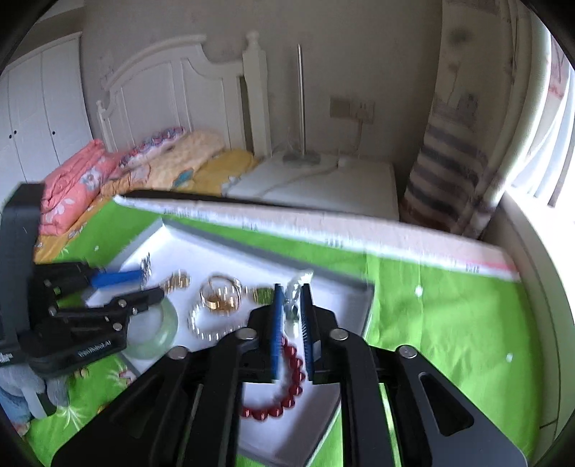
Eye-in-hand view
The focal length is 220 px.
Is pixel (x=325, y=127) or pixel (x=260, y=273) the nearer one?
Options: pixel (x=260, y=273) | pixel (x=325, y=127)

pixel (x=260, y=273)

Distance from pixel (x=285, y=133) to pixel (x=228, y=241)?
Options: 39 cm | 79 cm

79 cm

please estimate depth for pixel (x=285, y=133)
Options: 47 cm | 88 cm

88 cm

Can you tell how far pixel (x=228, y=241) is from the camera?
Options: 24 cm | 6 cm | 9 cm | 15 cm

24 cm

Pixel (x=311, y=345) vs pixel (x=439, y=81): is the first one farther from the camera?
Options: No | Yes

No

